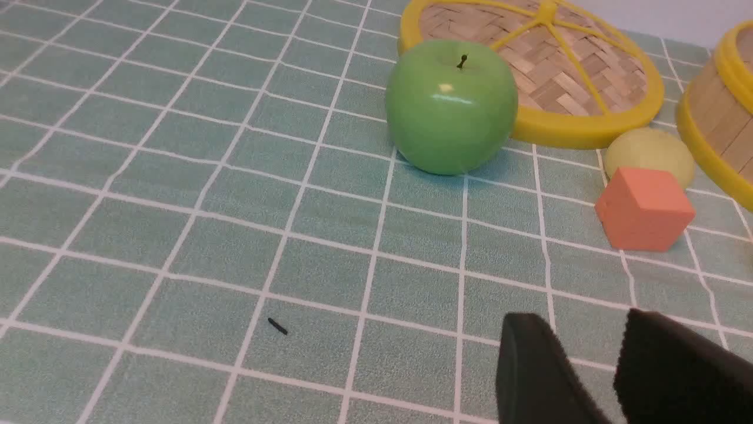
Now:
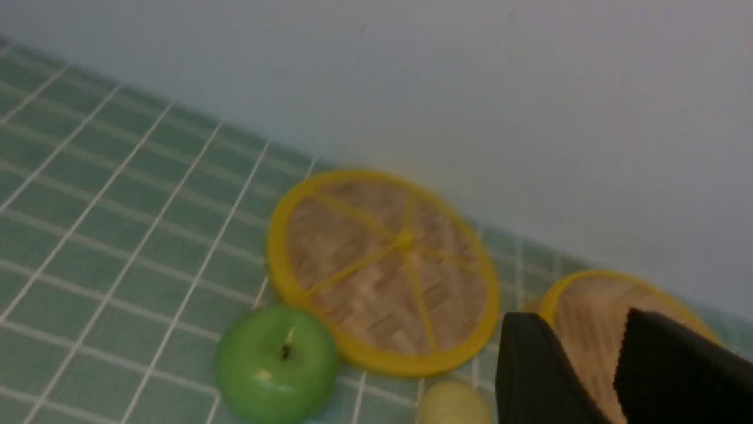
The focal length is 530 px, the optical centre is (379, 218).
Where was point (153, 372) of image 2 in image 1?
[322, 145]
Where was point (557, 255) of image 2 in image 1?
[708, 49]
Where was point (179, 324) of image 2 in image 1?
[336, 110]
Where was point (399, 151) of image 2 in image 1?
out of view
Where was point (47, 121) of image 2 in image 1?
out of view
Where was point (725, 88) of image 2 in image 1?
out of view
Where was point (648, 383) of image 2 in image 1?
on the gripper
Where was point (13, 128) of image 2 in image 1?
out of view
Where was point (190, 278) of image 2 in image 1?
[335, 77]
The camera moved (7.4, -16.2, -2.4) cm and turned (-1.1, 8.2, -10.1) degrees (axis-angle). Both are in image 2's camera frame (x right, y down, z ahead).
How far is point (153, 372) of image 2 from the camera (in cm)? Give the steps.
Match in image 1: (322, 145)
Lens distortion: small
Corrected for the turn = (322, 145) rotated by (1.1, -8.2, 10.1) degrees = (259, 117)
Disparity in y = 117 - 372 = -255 px
Pixels from centre = 117 - 218 = -101 px
Depth = (focal length * move down - pixels from centre * move ahead) / disparity = (530 * (-16.2) - (-101) * (-2.4)) / (-255) = (-8586 - 242.4) / (-255) = -8828.4 / (-255) = 34.6 cm
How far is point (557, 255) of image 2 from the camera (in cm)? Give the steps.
Match in image 1: (708, 49)
Lens distortion: small
Corrected for the turn = (708, 49) rotated by (1.1, -8.2, 10.1) degrees = (635, 101)
Disparity in y = 101 - 255 = -154 px
Pixels from centre = 101 - 218 = -117 px
Depth = (focal length * move down - pixels from centre * move ahead) / disparity = (530 * (-16.2) - (-117) * (-2.4)) / (-154) = (-8586 - 280.8) / (-154) = -8866.8 / (-154) = 57.6 cm
